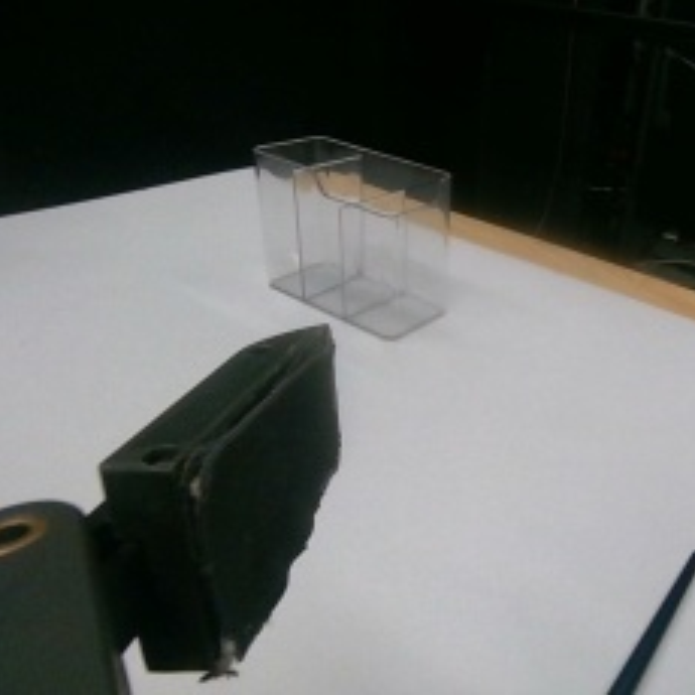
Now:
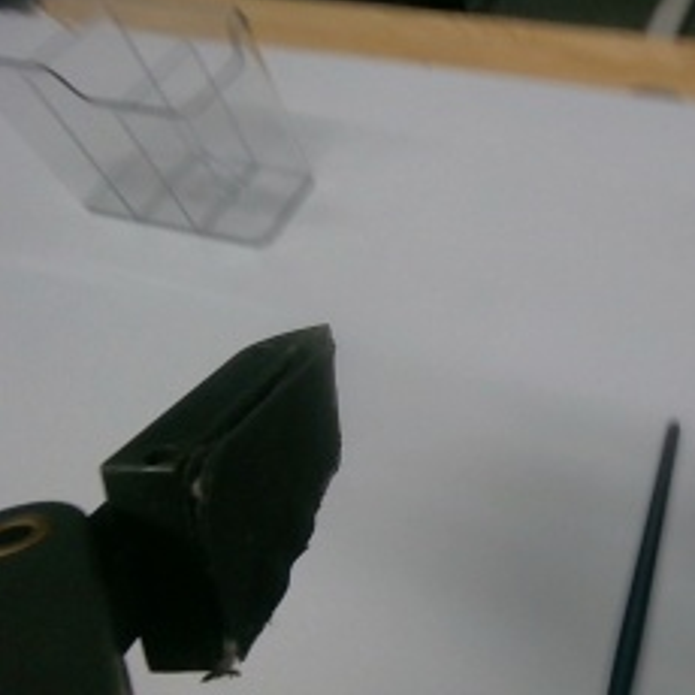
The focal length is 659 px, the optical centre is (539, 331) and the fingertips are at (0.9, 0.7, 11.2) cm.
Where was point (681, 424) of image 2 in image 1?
out of view
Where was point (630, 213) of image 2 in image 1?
[694, 398]
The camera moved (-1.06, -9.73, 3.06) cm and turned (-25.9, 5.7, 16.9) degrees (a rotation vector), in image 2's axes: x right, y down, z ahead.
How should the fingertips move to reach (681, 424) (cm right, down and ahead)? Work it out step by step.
Match in image 1: out of view, so can't triangulate
Depth ~ 27.9 cm
Right of the camera = (x - centre x) * depth / focal length = (681 - 539) * 27.9 / 659 = 6.0 cm
Down from the camera = (y - centre y) * depth / focal length = (424 - 331) * 27.9 / 659 = 3.9 cm
Offset = (right, down, depth) - fingertips = (6.0, 3.9, 27.9) - (0.9, 0.7, 11.2) = (5.1, 3.2, 16.7) cm
Between the fingers? no
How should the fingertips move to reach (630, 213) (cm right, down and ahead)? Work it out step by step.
Match in image 1: (694, 398)
Lens distortion: small
Without the rotation = (694, 398) rotated by (25.9, -5.7, -16.9) degrees = (602, 53)
Disparity in y = 53 - 213 = -160 px
Pixels from centre = 53 - 331 = -278 px
Depth = (focal length * move down - pixels from centre * move ahead) / disparity = (659 * (-9.73) - (-278) * 3.06) / (-160) = (-6412.07 - (-850.68)) / (-160) = -5561.39 / (-160) = 34.8 cm
Right of the camera = (x - centre x) * depth / focal length = (630 - 539) * 34.8 / 659 = 4.8 cm
Down from the camera = (y - centre y) * depth / focal length = (213 - 331) * 34.8 / 659 = -6.2 cm
Offset = (right, down, depth) - fingertips = (4.8, -6.2, 34.8) - (0.9, 0.7, 11.2) = (3.9, -6.9, 23.6) cm
Between the fingers? no
